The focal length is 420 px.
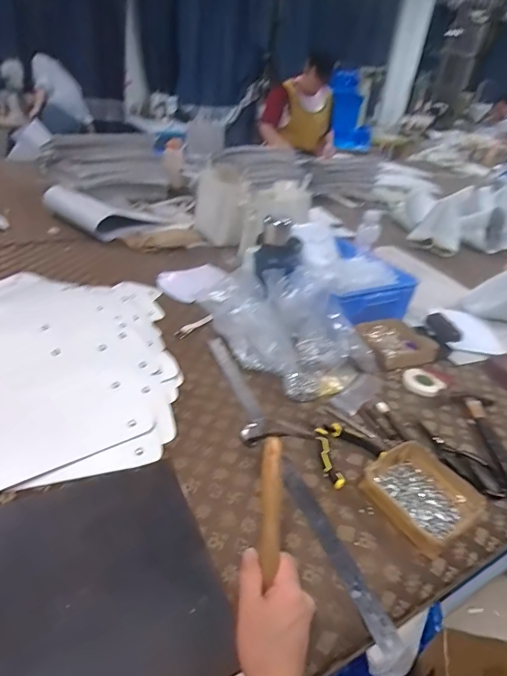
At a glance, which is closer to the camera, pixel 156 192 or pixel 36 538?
pixel 36 538

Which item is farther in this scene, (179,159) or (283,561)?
(179,159)

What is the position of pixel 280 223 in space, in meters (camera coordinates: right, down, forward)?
(0.060, -0.255, 0.927)

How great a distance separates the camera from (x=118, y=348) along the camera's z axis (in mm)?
753

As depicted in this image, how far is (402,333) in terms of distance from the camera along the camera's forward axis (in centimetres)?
96.7

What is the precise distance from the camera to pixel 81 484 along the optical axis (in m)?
0.59

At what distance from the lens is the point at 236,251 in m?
1.31

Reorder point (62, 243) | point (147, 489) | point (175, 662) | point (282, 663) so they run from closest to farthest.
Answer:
point (282, 663)
point (175, 662)
point (147, 489)
point (62, 243)

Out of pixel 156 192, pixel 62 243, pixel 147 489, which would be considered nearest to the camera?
pixel 147 489

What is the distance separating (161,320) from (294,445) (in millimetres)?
450

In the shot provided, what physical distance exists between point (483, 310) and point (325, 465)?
2.337ft

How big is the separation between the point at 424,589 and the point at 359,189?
5.980 feet

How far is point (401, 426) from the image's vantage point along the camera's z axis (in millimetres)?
742

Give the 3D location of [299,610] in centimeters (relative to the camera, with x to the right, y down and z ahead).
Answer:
(4.6, 27.3, 41.7)

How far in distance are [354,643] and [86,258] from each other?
3.487 feet

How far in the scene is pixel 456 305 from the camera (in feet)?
3.85

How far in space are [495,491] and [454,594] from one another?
65.1 cm

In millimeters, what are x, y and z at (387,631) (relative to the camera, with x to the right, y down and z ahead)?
(151, 330, 467)

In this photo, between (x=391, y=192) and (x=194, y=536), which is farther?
(x=391, y=192)

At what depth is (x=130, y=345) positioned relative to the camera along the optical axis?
777 mm

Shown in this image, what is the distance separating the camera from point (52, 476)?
1.929 ft

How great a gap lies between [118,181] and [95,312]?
3.151 ft

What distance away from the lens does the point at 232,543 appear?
542 mm
